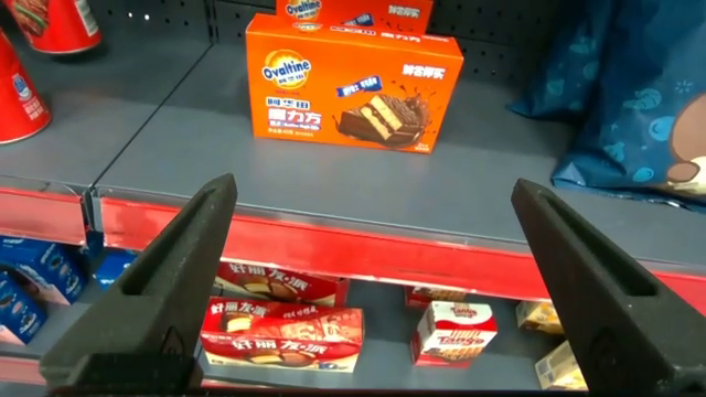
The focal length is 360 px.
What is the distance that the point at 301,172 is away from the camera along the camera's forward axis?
0.326m

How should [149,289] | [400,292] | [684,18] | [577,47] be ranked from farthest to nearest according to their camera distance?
[400,292], [577,47], [684,18], [149,289]

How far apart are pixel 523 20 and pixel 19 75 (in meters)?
0.552

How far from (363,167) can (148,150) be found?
19.2 centimetres

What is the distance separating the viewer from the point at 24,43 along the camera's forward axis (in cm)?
42.3

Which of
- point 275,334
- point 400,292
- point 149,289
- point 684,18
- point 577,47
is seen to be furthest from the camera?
point 400,292

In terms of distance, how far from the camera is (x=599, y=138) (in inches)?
13.54

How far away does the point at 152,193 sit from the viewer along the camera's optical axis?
28.7cm

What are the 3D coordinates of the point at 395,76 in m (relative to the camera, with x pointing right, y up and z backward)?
(0.039, 0.108, -0.323)

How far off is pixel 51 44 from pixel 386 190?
37.5cm

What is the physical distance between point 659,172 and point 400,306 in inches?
17.82

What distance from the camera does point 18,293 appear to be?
0.539 metres

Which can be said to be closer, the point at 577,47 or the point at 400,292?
the point at 577,47

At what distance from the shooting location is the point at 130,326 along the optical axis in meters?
0.067

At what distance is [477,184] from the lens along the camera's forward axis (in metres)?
0.346

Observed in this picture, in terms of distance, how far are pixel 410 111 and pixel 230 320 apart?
0.383 m

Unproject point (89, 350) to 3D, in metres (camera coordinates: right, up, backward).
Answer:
(-0.045, -0.026, -0.062)

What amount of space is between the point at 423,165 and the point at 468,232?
8.7 cm

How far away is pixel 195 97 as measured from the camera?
0.390 m

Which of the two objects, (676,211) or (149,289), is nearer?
(149,289)

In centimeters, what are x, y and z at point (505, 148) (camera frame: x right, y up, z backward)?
(17.0, 5.4, -40.0)

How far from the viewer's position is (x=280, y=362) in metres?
0.549

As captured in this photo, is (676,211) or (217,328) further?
(217,328)
